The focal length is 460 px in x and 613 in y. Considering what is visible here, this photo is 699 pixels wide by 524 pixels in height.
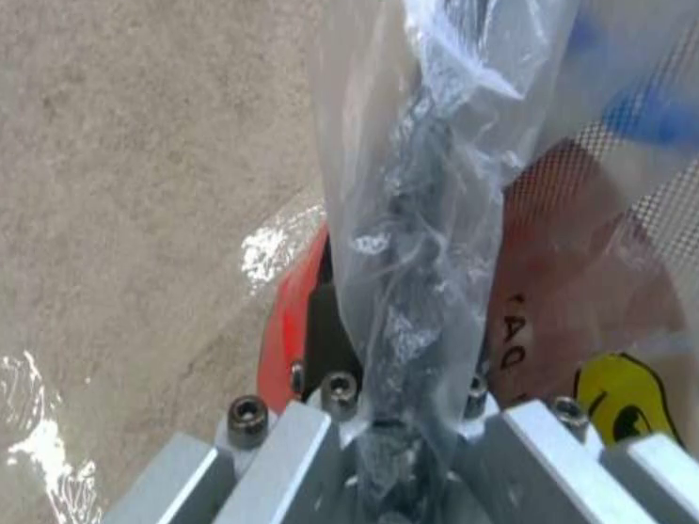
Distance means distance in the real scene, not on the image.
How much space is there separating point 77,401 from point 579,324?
1.303 ft

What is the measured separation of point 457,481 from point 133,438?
381 millimetres

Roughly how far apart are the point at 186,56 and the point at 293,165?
0.146 m

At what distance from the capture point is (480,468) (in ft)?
0.317

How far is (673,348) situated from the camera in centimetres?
20.7

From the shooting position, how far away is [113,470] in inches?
15.40

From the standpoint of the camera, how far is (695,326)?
202 mm

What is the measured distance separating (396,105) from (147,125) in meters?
0.442

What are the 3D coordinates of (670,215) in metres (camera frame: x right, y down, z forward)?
(0.134, -0.014, 0.197)

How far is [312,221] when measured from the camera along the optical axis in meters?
0.492

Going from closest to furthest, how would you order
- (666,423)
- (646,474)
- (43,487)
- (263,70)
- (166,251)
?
1. (646,474)
2. (666,423)
3. (43,487)
4. (166,251)
5. (263,70)

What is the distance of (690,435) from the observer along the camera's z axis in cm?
20.4

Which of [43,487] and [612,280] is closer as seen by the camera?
[612,280]

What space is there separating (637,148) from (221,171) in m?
0.384

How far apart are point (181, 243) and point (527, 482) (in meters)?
0.420

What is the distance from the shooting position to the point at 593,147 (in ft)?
0.626

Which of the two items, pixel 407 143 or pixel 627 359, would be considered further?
pixel 627 359

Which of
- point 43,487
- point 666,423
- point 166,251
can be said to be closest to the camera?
point 666,423

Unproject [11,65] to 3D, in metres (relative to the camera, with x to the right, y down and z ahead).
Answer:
(-0.334, -0.146, 0.442)

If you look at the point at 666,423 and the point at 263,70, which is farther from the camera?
the point at 263,70

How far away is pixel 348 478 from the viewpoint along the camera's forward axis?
0.321 feet

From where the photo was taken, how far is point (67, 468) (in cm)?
38.1

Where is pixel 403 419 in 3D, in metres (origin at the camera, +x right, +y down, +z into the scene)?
(0.011, 0.025, 0.096)
